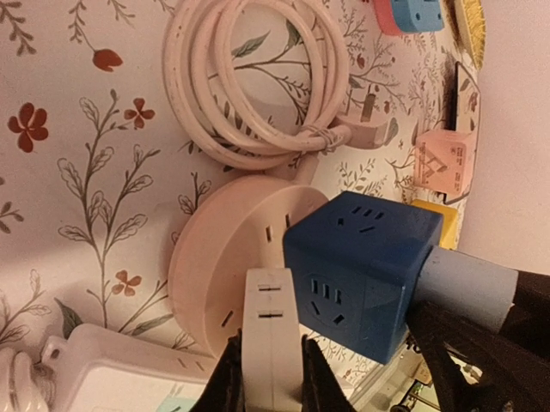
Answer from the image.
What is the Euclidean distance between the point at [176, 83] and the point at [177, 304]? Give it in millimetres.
97mm

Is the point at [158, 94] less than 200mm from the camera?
yes

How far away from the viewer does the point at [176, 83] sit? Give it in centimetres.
11.5cm

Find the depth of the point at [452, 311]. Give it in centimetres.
9.8cm

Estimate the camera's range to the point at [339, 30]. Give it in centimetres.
15.7cm

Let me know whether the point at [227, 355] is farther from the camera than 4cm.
yes

